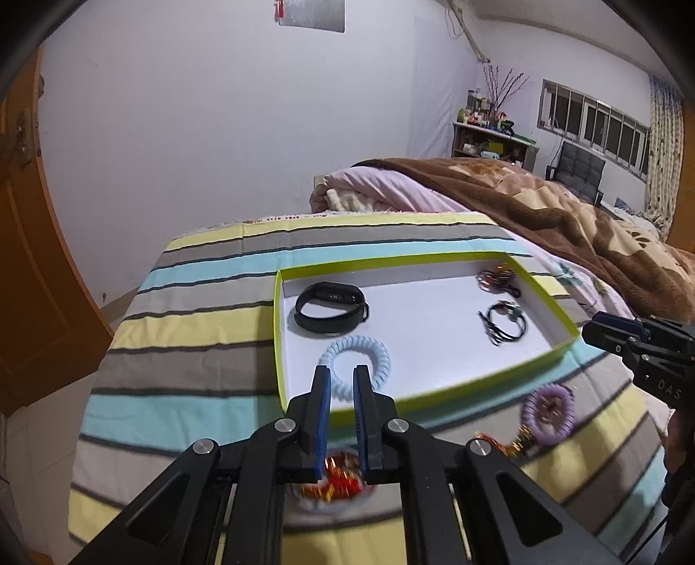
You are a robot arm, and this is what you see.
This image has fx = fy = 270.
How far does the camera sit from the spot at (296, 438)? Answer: About 7.2 cm.
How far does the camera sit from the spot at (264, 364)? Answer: About 20.8 cm.
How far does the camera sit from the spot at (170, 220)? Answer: About 97.2 cm.
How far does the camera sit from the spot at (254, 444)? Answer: About 6.5 cm.
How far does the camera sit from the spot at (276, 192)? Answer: About 125.8 cm.
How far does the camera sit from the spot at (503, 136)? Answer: About 164.3 cm.
